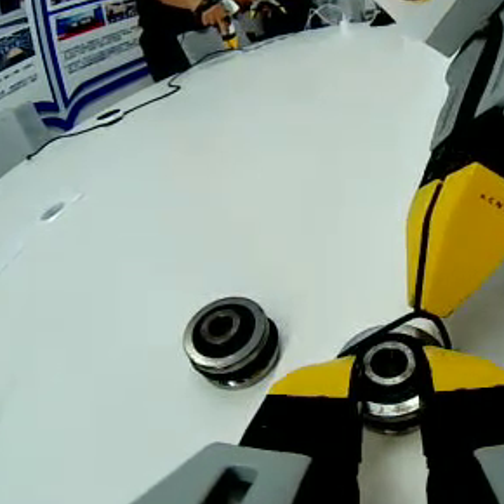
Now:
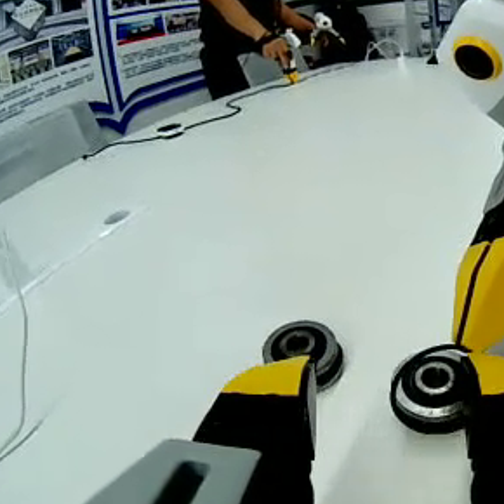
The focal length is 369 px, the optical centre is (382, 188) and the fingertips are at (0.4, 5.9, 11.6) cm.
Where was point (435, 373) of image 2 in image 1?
[388, 358]
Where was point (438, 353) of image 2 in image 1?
[392, 330]
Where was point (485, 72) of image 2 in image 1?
out of view
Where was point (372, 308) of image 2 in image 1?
[314, 279]
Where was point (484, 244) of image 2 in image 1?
[434, 183]
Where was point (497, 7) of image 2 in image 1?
out of view
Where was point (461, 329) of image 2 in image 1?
[418, 287]
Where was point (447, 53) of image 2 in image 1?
out of view
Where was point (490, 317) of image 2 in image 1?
[453, 268]
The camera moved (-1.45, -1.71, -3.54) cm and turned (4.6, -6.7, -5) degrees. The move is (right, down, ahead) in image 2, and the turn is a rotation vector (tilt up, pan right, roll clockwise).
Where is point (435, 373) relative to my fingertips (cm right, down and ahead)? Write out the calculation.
In image 1: (388, 358)
Lens distortion: too large to triangulate
Estimated depth ≈ 15.6 cm
Right of the camera ≈ 2.4 cm
Down from the camera ≈ 8.6 cm
From the fingertips = (right, down, depth) − fingertips = (2.4, 8.6, 15.6) − (0.4, 5.9, 11.6) = (2.0, 2.7, 4.0) cm
Between the fingers? no
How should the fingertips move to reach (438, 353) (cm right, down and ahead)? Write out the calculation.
In image 1: (392, 330)
Lens distortion: too large to triangulate
Estimated depth ≈ 17.1 cm
Right of the camera ≈ 2.8 cm
Down from the camera ≈ 8.3 cm
From the fingertips = (right, down, depth) − fingertips = (2.8, 8.3, 17.1) − (0.4, 5.9, 11.6) = (2.4, 2.4, 5.5) cm
Between the fingers? no
